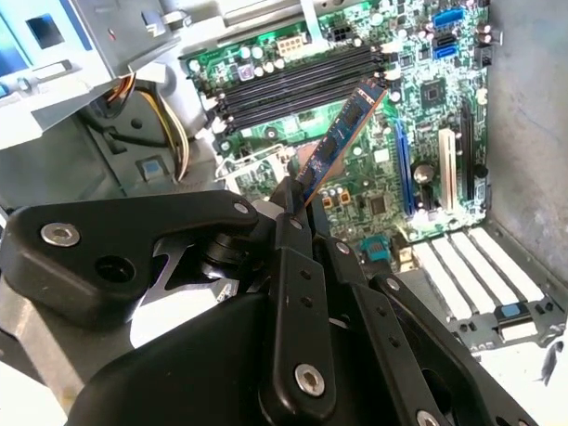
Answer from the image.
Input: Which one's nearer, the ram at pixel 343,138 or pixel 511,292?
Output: That's the ram at pixel 343,138.
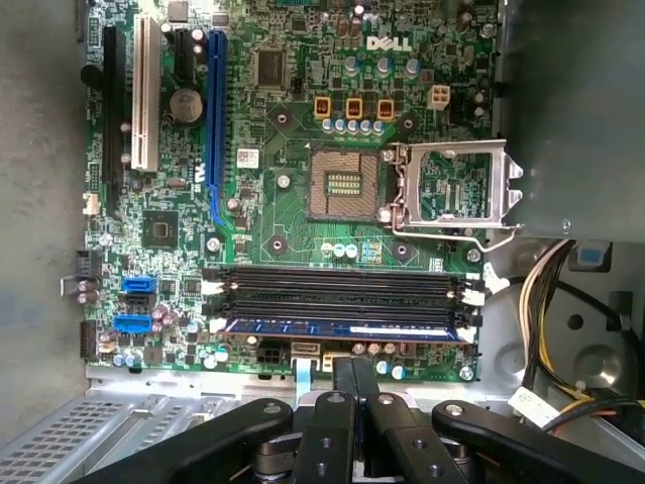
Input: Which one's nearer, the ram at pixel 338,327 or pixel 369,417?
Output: That's pixel 369,417.
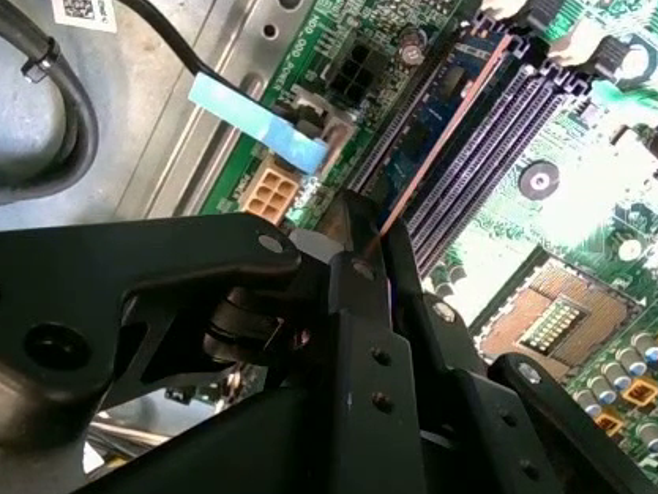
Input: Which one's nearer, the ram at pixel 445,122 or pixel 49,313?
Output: That's pixel 49,313.
